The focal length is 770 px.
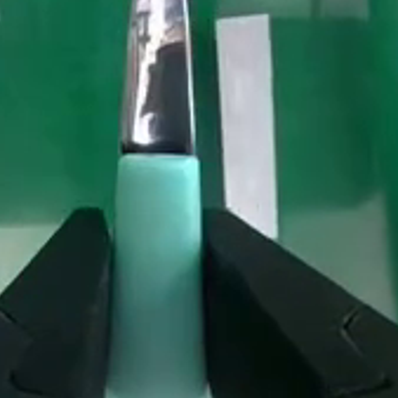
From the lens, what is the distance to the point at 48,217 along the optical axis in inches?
5.64

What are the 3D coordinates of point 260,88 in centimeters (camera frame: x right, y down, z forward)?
(1.0, -2.0, 13.6)

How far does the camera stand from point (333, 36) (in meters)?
0.137

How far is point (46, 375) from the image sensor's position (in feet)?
0.206

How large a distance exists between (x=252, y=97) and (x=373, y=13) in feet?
0.084

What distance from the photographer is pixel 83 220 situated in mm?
100

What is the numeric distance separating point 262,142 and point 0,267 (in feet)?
0.178

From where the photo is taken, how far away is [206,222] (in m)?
0.102

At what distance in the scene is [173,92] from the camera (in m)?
0.104

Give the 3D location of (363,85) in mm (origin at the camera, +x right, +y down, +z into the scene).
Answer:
(29, -21, 140)

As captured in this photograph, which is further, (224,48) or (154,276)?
(224,48)

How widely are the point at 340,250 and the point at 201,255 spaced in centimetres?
5.7

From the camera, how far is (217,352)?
0.094 metres

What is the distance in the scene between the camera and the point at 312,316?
0.077m

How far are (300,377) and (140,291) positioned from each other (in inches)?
1.16

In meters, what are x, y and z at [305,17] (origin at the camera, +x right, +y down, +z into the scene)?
(0.018, -0.032, 0.135)

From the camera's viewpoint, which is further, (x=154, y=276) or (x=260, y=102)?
(x=260, y=102)

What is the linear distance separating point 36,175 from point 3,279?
21mm

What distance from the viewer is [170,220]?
0.098 metres

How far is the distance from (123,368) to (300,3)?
7.2cm
